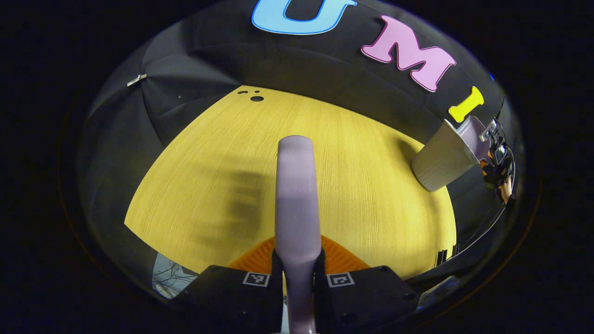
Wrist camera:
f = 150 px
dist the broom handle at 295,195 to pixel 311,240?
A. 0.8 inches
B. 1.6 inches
B. 1.6 inches
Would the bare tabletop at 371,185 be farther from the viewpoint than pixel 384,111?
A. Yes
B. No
B. No
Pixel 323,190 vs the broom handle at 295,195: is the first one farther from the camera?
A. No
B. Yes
B. Yes
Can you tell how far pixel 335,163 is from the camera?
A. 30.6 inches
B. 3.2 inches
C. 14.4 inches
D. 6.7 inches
C. 14.4 inches
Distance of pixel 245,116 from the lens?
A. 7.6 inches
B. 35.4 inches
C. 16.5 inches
C. 16.5 inches
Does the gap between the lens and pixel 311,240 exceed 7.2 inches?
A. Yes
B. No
B. No
